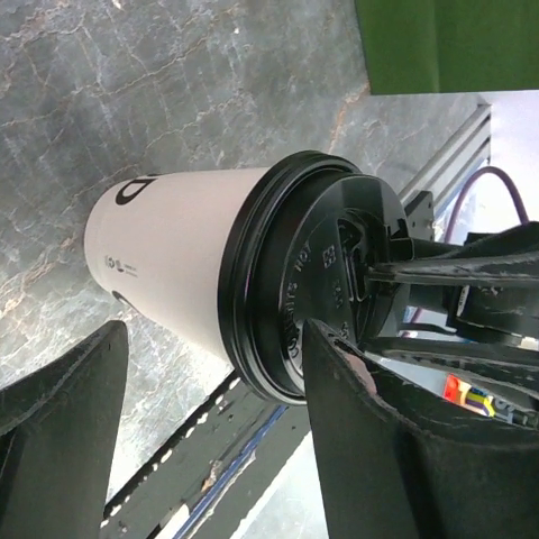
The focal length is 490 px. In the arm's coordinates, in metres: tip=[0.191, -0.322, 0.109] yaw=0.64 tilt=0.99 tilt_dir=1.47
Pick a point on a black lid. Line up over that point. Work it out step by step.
Black lid: at (321, 218)
Spot straight below the gripper: (212, 331)
Offset right in the picture ≈ 0.031 m
Offset up in the picture ≈ 0.033 m
Picture right, in the arm's axes = (cos(yaw), sin(yaw)) = (cos(0.64), sin(0.64)) = (0.802, 0.597)
Picture up, in the arm's axes = (-sin(yaw), cos(yaw)) = (-0.597, 0.802)
Move = offset right · picture right + offset up · picture up = 0.031 · (0.802, 0.597) + 0.033 · (-0.597, 0.802) = (0.005, 0.045) m
Goal = tip + move = (0.191, -0.322) + (0.005, 0.045) = (0.196, -0.277) m
Length of the move = √(0.005² + 0.045²) = 0.045 m
Lined up already (within 0.02 m)? 0.045 ≥ 0.02, so no
